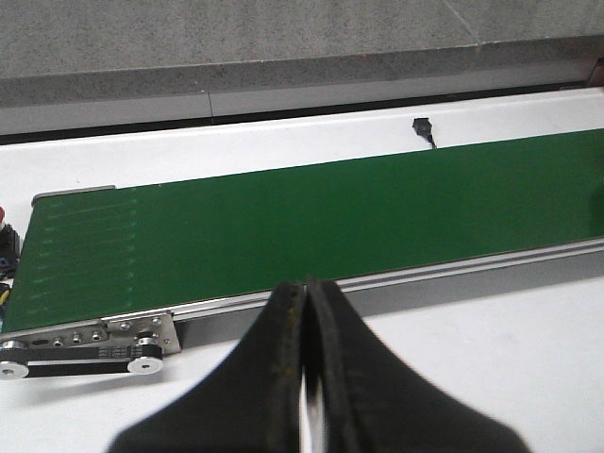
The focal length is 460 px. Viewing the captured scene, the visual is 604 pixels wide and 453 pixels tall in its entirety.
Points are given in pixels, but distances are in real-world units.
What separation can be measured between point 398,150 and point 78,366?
17.50 inches

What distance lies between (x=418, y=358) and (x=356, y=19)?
0.48 meters

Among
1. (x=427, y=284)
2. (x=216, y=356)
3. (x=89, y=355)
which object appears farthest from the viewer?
(x=427, y=284)

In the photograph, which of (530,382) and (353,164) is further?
(353,164)

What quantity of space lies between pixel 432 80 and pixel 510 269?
1.009 ft

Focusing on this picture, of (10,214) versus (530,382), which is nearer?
(530,382)

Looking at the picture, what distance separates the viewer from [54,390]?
39.5 cm

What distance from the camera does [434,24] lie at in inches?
26.28

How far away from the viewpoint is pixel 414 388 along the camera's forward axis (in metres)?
0.07

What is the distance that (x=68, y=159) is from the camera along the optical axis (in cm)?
59.5

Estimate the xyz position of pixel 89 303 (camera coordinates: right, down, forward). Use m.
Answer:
(-0.172, 0.079, 0.375)

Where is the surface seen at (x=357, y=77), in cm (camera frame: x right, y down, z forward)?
(7.4, -17.4, 63.2)

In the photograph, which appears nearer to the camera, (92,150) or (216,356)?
(216,356)

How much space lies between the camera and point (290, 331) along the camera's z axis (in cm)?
9.1

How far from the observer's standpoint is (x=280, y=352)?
82mm

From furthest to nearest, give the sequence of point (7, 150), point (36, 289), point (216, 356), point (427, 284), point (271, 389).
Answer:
1. point (7, 150)
2. point (427, 284)
3. point (216, 356)
4. point (36, 289)
5. point (271, 389)

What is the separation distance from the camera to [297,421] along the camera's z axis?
0.226 ft

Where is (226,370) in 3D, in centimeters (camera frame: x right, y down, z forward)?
(-1.3, 2.7, 7.6)

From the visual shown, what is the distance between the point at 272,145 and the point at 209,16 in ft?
0.72

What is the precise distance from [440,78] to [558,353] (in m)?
0.40

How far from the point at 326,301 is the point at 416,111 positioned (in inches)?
24.38

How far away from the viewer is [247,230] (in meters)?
0.43

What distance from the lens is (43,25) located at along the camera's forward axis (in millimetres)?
642
